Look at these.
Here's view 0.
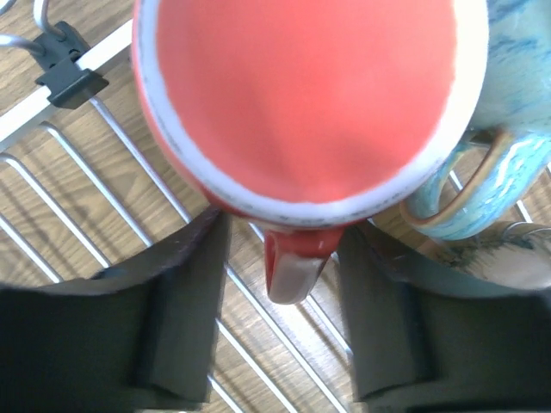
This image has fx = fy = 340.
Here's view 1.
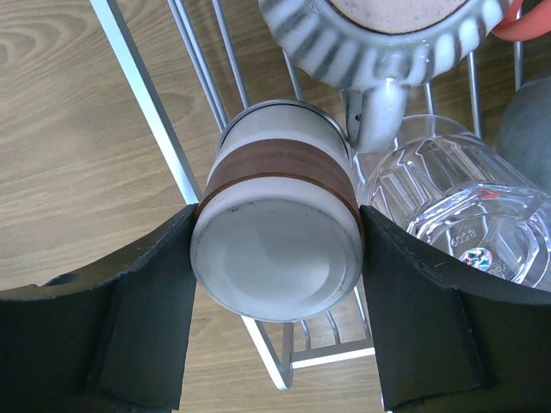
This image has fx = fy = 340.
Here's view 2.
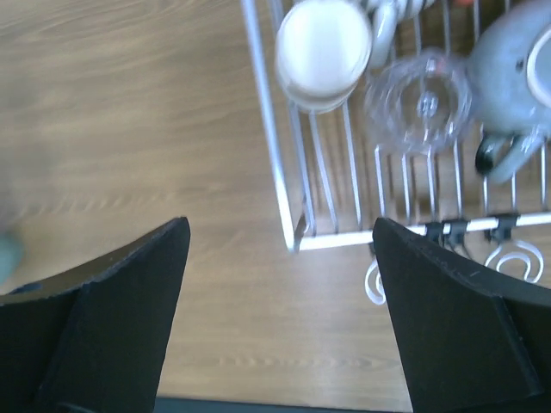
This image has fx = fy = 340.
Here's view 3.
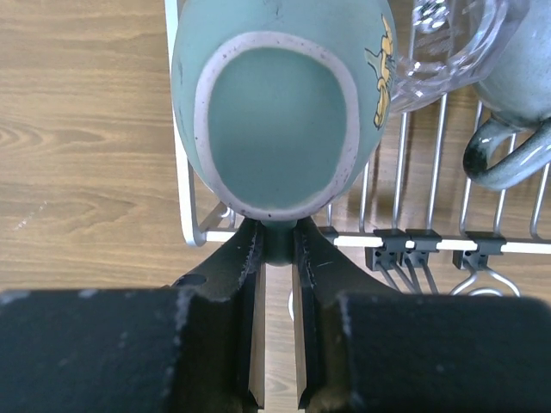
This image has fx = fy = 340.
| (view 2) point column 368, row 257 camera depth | 15 inches. |
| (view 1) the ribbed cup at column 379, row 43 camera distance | 4 inches. |
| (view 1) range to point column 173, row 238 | 4 inches. |
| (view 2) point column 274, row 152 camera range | 12 inches. |
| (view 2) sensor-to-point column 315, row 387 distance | 16 inches. |
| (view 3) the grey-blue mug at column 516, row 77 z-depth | 6 inches. |
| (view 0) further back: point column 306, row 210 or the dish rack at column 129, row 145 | The dish rack at column 129, row 145. |
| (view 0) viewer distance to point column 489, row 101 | 4 inches. |
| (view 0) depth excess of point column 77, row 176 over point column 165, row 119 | 4 inches. |
